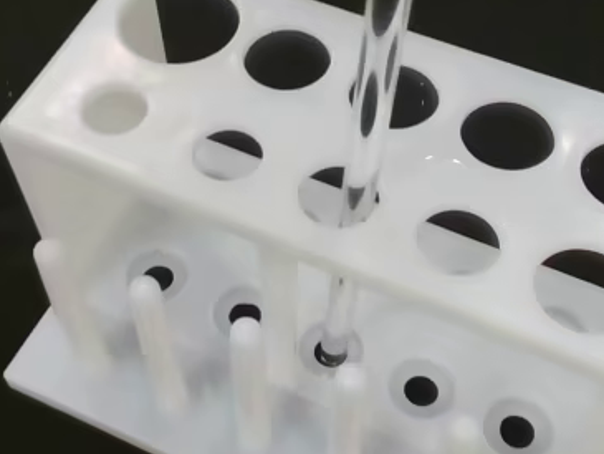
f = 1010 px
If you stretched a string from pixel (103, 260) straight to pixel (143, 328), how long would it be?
7.3 centimetres
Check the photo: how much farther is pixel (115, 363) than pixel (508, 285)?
8.5 centimetres
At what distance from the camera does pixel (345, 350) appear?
30.4 centimetres
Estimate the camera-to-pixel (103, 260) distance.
31.8 centimetres
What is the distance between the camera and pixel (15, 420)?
29.5 centimetres
